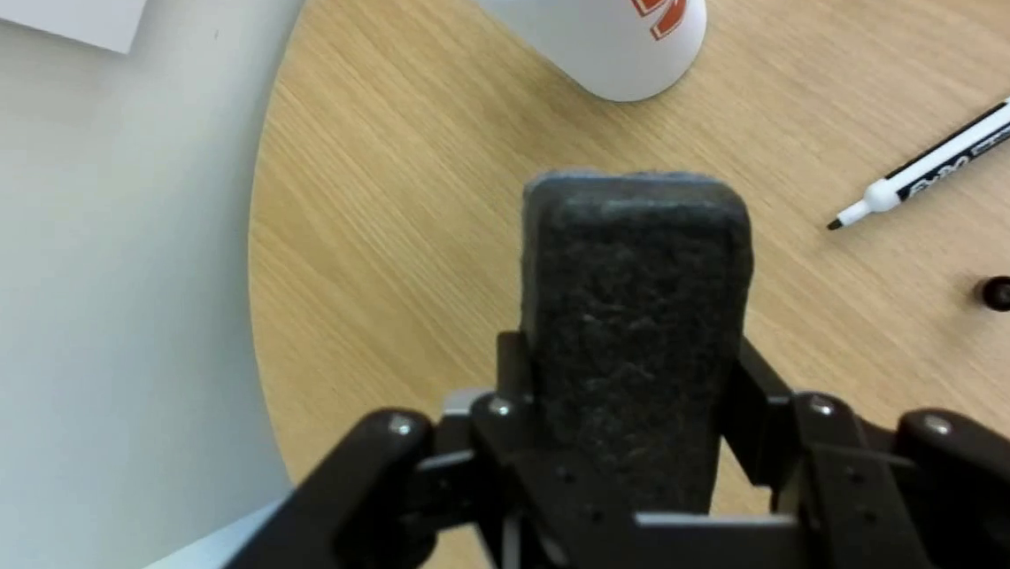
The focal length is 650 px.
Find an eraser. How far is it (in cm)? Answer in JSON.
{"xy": [636, 282], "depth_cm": 13.8}
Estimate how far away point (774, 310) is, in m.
0.395
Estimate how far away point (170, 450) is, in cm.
71.1
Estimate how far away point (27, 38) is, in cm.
37.6
